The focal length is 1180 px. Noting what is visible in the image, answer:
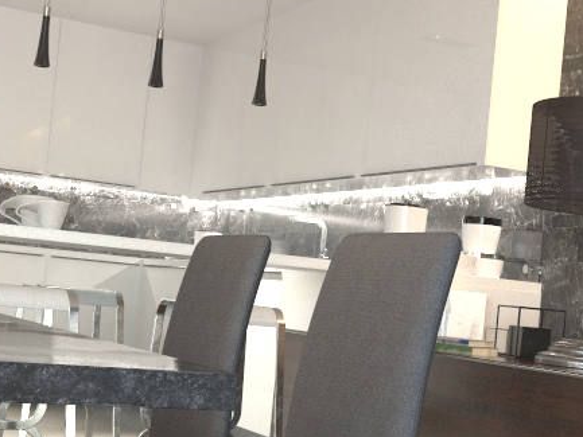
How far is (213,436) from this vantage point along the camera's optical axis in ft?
7.50

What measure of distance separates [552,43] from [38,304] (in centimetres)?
254

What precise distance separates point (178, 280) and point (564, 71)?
299 centimetres

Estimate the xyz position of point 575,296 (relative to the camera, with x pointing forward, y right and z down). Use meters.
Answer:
(4.81, 1.18, 0.32)

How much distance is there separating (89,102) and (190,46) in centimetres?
82

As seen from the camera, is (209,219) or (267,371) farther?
(209,219)

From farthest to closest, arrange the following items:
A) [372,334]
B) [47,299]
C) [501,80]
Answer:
[501,80]
[47,299]
[372,334]

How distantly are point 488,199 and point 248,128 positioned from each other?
2.31m

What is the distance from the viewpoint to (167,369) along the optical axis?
126cm

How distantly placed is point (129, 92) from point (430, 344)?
6.64 m

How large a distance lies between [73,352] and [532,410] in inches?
107

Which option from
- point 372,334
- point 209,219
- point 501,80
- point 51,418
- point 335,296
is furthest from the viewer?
point 209,219

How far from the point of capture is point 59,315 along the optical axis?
7.63m

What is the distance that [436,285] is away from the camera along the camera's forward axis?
169cm

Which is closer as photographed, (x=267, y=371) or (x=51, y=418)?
(x=267, y=371)

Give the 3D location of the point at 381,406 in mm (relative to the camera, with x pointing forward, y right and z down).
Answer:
(1706, 131, 274)

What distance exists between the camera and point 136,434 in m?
6.61

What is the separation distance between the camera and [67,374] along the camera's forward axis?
120 centimetres

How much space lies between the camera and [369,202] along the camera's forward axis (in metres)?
6.53

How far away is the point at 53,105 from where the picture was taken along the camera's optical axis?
7908 millimetres

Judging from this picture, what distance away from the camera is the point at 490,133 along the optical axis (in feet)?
16.2

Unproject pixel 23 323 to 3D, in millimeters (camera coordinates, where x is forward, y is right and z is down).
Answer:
(2055, -450, 179)

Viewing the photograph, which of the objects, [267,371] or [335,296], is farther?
[267,371]
